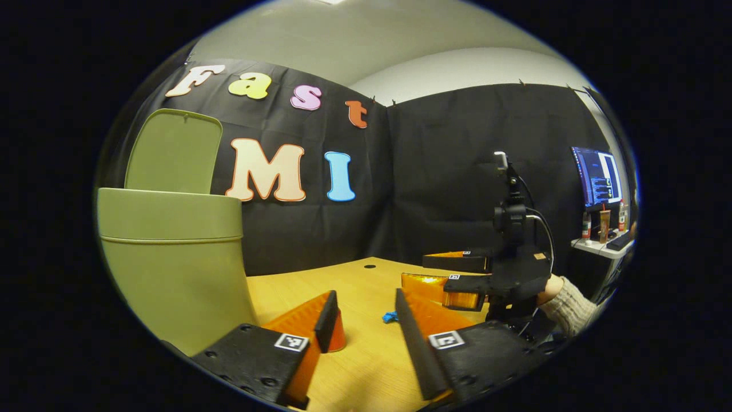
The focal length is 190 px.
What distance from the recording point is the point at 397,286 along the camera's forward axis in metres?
0.53

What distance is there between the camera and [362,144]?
39.87 inches

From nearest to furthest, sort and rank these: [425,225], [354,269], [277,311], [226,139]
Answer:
[277,311] → [226,139] → [354,269] → [425,225]

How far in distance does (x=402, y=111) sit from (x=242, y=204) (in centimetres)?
124.7

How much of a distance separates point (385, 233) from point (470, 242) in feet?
1.60

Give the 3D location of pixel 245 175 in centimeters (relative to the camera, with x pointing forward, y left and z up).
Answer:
(58.3, 45.5, 15.4)

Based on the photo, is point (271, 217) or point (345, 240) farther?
point (345, 240)

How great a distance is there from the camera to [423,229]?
37.85 inches

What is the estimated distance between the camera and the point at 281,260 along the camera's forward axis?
67.5cm

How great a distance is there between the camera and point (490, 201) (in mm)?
828

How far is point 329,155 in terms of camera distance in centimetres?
85.5

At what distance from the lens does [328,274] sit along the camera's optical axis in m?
0.68

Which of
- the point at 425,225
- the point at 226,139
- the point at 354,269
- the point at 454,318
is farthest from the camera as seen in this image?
the point at 425,225

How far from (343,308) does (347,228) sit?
54.3cm

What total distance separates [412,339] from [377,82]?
2240 millimetres

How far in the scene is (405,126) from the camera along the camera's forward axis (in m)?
1.14

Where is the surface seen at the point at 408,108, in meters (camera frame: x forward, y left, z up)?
(1.136, -0.327, 0.869)

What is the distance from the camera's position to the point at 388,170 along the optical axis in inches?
45.08

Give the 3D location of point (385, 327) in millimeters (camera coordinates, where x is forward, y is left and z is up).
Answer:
(300, -41, -265)

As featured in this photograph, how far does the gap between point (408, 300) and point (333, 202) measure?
77.6 centimetres

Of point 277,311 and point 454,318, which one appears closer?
point 454,318

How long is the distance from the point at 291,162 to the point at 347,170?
0.31 m
